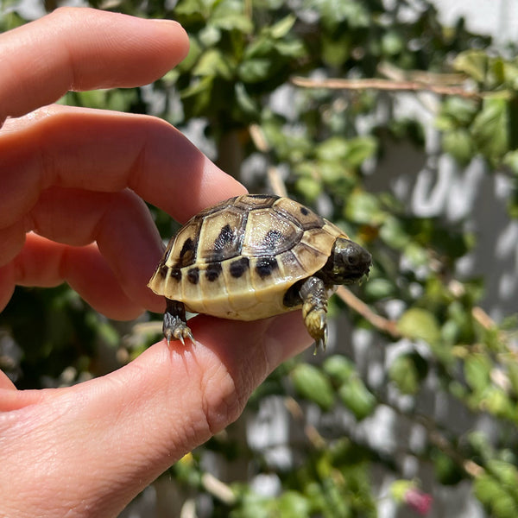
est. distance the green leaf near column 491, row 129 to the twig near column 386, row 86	0.07 metres
